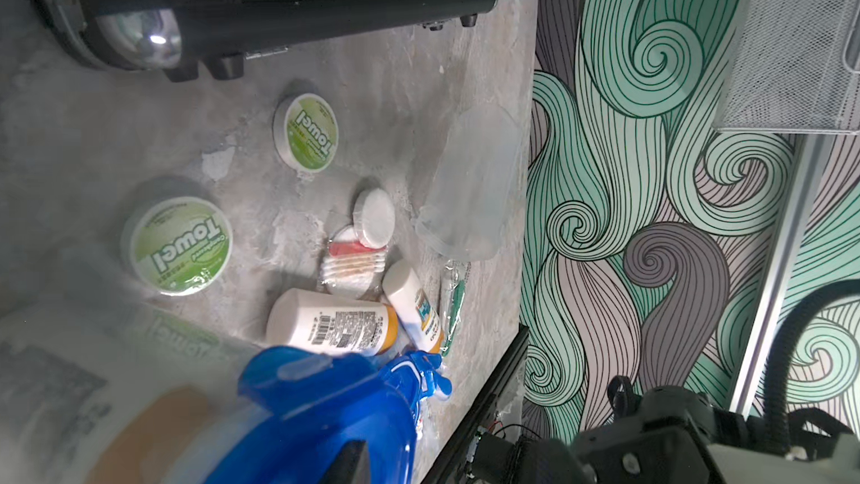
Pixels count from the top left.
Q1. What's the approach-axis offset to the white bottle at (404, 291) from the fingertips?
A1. approximately 221 millimetres

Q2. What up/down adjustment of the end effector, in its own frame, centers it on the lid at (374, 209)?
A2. 29 millimetres down

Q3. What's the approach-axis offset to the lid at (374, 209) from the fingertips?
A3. approximately 217 millimetres

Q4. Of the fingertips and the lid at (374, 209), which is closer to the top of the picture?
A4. the lid at (374, 209)

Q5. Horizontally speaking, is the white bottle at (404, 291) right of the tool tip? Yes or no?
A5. no

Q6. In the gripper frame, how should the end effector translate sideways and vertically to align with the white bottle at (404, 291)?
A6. 41 millimetres to the left, then 105 millimetres down

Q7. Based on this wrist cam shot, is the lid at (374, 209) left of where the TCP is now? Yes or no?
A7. yes

